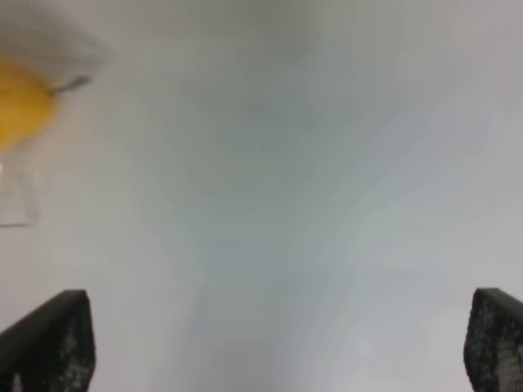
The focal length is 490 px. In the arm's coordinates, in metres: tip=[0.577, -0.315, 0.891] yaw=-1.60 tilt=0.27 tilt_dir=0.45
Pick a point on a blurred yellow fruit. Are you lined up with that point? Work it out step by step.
Blurred yellow fruit: pixel (22, 110)
Going straight down, the gripper lands at: (304, 208)
Error right in the image ≈ -0.152 m
Error up in the image ≈ 0.057 m
Image right, in the arm's axes = (cos(yaw), sin(yaw)) = (cos(-1.60), sin(-1.60)) = (-0.029, -1.000)
Image up, in the arm's axes = (-sin(yaw), cos(yaw)) = (1.000, -0.029)
Move = error right × image right + error up × image up = -0.152 × (-0.029, -1.000) + 0.057 × (1.000, -0.029) = (0.061, 0.150) m
Target = tip + move = (0.577, -0.315) + (0.061, 0.150) = (0.638, -0.165) m
Distance to move = √(0.061² + 0.150²) = 0.162 m
Lined up (within 0.02 m)? 0.162 ≥ 0.02, so no
